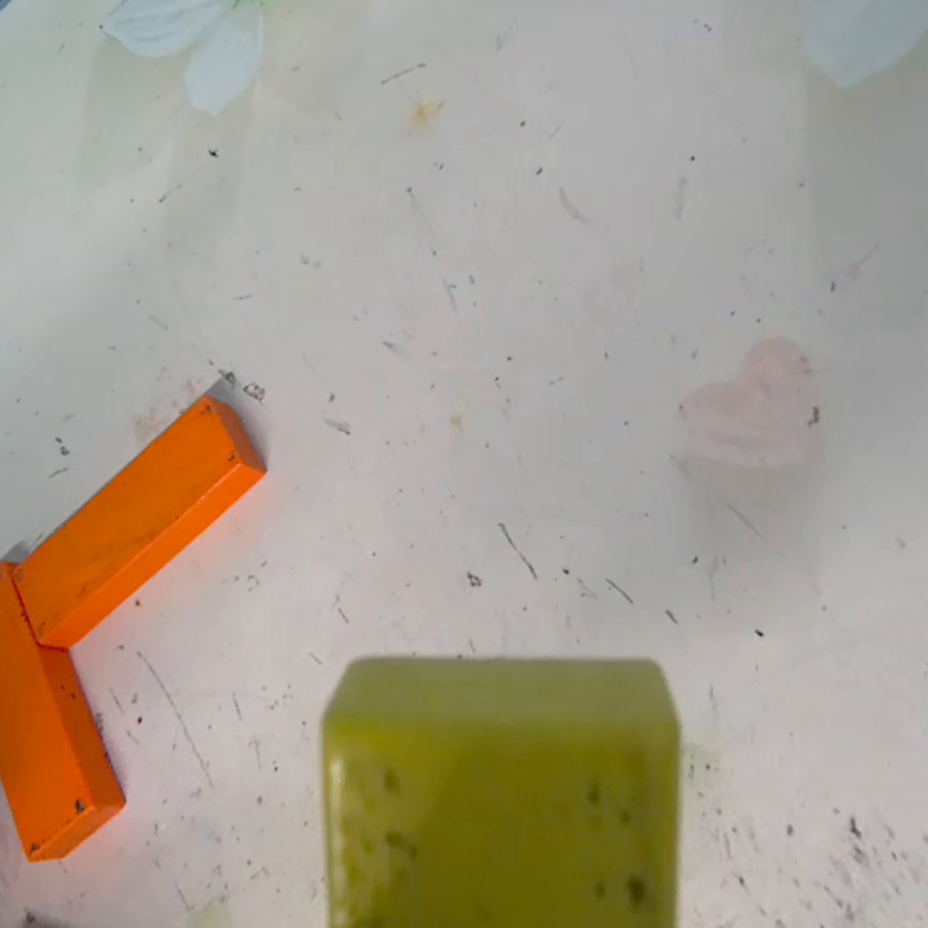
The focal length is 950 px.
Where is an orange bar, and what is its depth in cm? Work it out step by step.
Position in the image: (181, 482)
Edge pixels: (32, 619), (242, 428)
Span in pixels = sqrt((242 - 32)^2 + (619 - 428)^2) = 284 px
Actual span: about 9.3 cm
Distance = focal length * actual span / span in pixels = 950 * 9.3 / 284 = 31.1 cm
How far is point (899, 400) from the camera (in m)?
0.242
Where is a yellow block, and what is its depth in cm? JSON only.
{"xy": [502, 771], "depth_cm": 7.6}
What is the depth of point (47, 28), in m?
0.405
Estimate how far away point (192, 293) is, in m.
0.340
